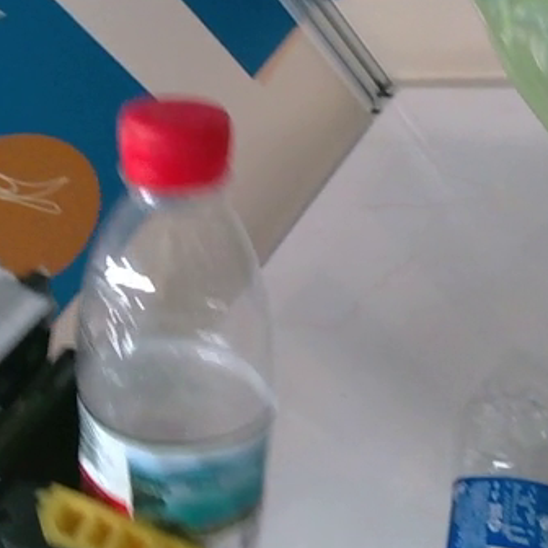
1. In the picture, if the blue-labelled bottle at (499,539) slid a little to the left, would the sideways gap between the blue-labelled bottle at (499,539) and the held bottle at (175,393) widen?
No
2. After trading the spots of the held bottle at (175,393) and the blue-labelled bottle at (499,539), which way would the held bottle at (175,393) have moved in the picture, right or left?
Right
3. Suppose a depth-based mist overlay is applied to the picture. Which of the blue-labelled bottle at (499,539) or the held bottle at (175,393) would be hidden more by the mist?
The blue-labelled bottle
